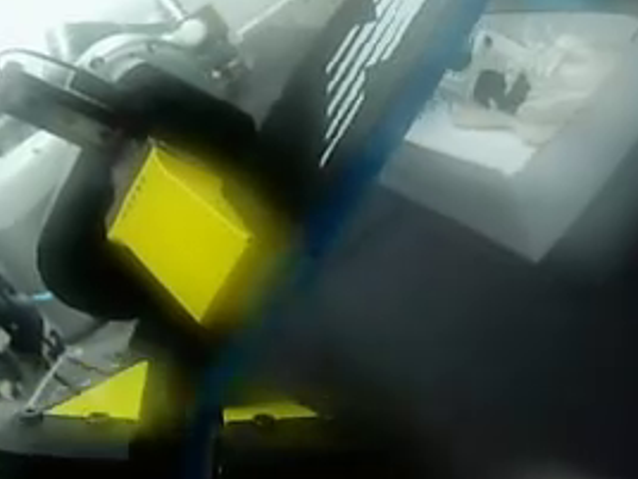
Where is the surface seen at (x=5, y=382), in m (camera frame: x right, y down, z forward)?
(-1.835, 0.938, 2.548)

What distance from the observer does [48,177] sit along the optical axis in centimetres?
30.1

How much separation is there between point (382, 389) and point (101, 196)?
0.333 meters

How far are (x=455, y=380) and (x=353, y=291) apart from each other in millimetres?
189

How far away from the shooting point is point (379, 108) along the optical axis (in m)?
0.073

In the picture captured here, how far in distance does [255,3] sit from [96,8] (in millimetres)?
1460

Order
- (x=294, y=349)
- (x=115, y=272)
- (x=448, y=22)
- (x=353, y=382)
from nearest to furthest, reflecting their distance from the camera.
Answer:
(x=448, y=22)
(x=115, y=272)
(x=353, y=382)
(x=294, y=349)

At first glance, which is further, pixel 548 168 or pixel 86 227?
pixel 548 168

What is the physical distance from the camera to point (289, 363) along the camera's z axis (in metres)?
0.530

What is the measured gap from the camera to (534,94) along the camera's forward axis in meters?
0.539

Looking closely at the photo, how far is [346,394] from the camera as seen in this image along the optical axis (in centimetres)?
45.8

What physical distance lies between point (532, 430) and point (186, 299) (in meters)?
0.324

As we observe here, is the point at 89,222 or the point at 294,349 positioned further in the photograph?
the point at 294,349

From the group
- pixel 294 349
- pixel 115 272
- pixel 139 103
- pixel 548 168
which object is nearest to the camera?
pixel 139 103

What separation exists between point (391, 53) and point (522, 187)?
1.193 ft

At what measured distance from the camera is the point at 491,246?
0.495 m

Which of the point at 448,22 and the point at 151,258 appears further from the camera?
the point at 151,258

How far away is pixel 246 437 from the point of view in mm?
86

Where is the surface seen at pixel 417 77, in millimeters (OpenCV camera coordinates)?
(15, -23, 71)

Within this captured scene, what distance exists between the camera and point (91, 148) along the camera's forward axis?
169mm

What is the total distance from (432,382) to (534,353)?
0.091 metres

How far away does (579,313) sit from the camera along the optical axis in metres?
0.378

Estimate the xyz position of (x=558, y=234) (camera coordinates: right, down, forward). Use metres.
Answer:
(0.232, 0.002, 0.444)
